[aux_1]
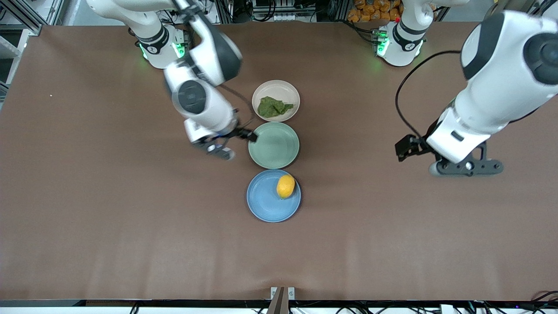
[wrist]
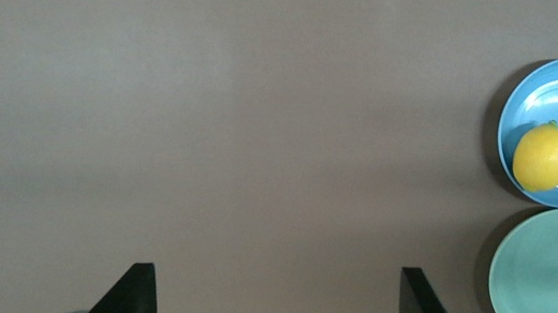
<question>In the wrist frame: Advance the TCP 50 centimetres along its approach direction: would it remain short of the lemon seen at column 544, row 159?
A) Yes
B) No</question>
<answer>B) No</answer>
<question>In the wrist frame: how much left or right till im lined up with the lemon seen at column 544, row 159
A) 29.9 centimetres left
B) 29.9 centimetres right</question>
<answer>B) 29.9 centimetres right</answer>
